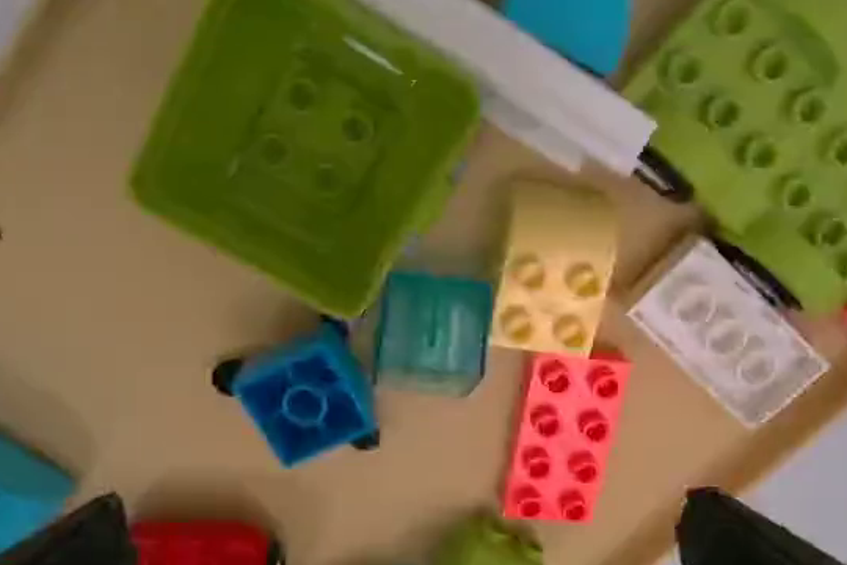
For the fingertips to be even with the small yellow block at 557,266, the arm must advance 9.7 cm.
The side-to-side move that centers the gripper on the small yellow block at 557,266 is 4.4 cm right.
